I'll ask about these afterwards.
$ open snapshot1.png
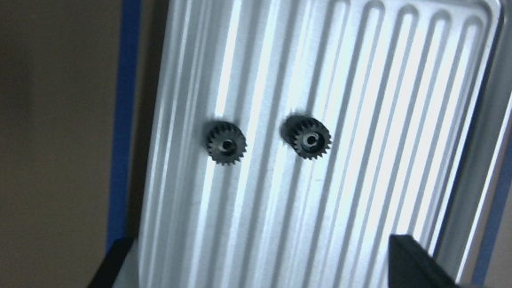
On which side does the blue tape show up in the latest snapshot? right
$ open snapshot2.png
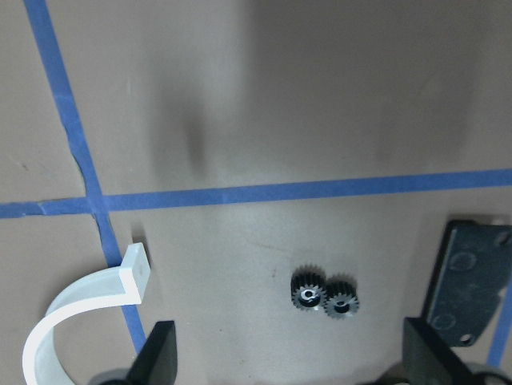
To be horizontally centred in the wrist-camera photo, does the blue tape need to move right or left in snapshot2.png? right
